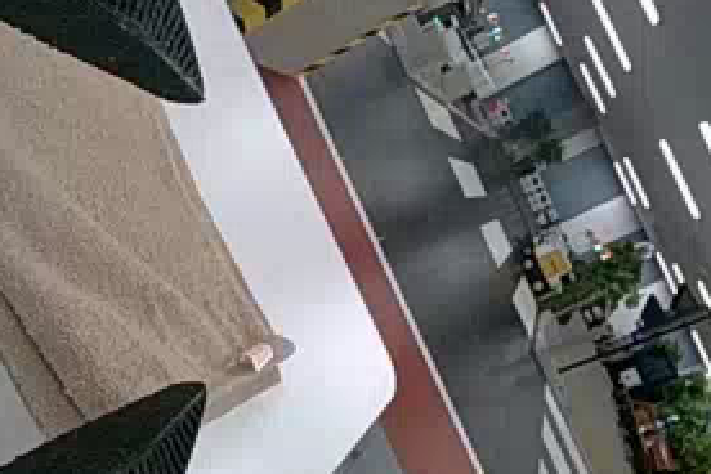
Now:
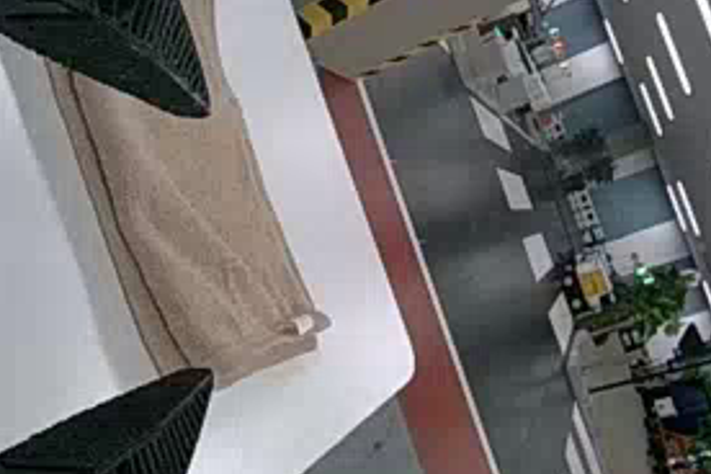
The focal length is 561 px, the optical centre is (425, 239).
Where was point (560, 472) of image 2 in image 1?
[539, 455]
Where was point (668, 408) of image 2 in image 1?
[634, 378]
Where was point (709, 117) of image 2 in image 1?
[649, 91]
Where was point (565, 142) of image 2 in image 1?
[512, 127]
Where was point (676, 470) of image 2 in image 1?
[646, 437]
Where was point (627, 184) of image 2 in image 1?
[575, 163]
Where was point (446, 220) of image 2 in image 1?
[404, 214]
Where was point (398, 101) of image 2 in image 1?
[342, 96]
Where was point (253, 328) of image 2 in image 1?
[193, 372]
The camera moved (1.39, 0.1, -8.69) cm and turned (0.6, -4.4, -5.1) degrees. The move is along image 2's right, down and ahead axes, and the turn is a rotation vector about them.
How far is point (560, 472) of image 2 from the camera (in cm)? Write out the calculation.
In image 1: (539, 455)
Lens distortion: small
With the camera's turn undone = (539, 455) rotated by (-0.6, 4.4, 5.1) degrees = (565, 477)
Parallax in x = 565 - 560 = 5 px, too small to triangulate
Depth by eye ~ 471.0 cm
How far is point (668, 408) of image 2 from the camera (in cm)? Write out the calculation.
In image 1: (634, 378)
Lens distortion: small
With the camera's turn undone = (634, 378) rotated by (-0.6, 4.4, 5.1) degrees = (671, 409)
Parallax in x = 671 - 668 = 3 px, too small to triangulate
Depth by eye ~ 1309.7 cm
